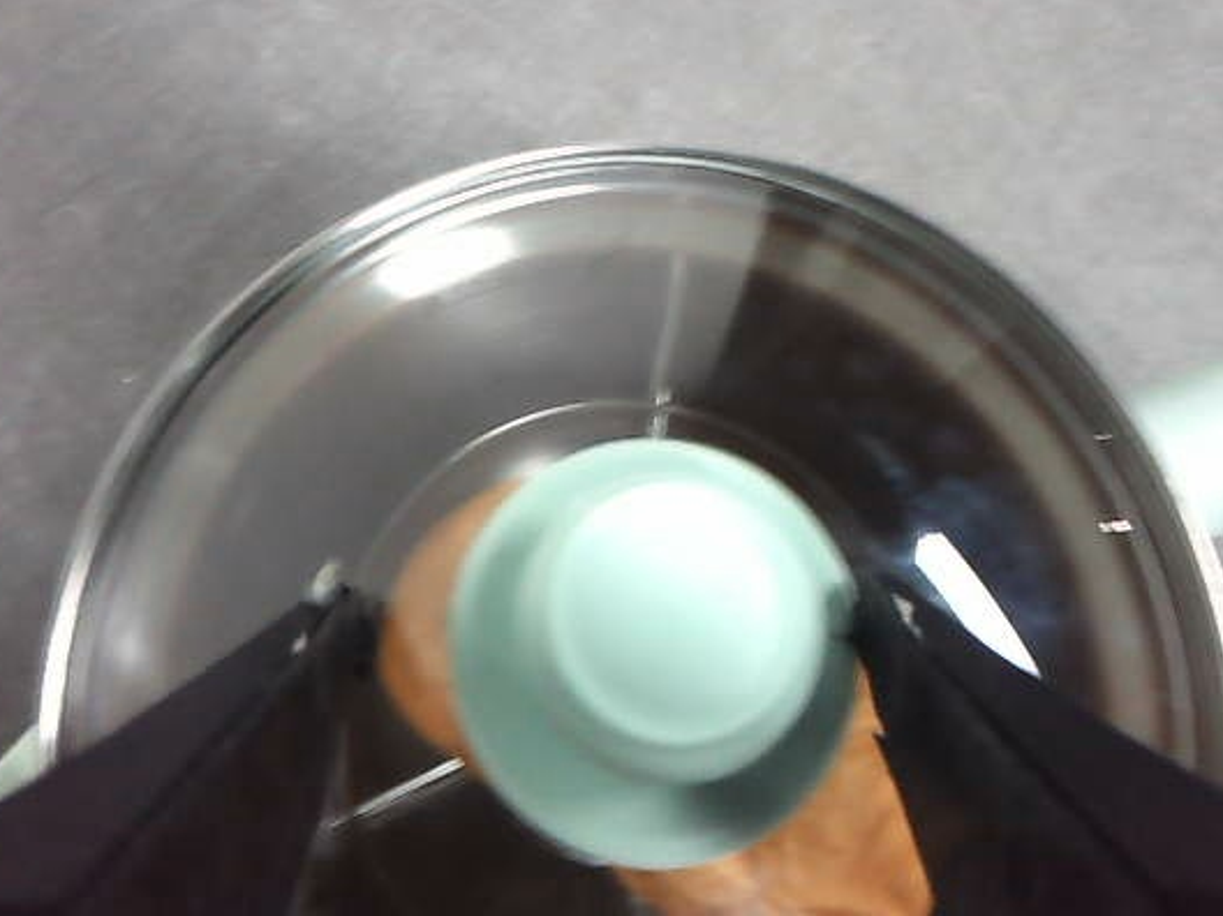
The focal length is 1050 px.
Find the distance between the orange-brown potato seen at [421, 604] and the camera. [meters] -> 0.167 m.
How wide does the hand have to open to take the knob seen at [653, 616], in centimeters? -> 4.8 cm.
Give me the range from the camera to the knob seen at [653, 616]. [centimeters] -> 10.7 cm.
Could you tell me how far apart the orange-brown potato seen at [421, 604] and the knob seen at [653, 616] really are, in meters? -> 0.070 m.
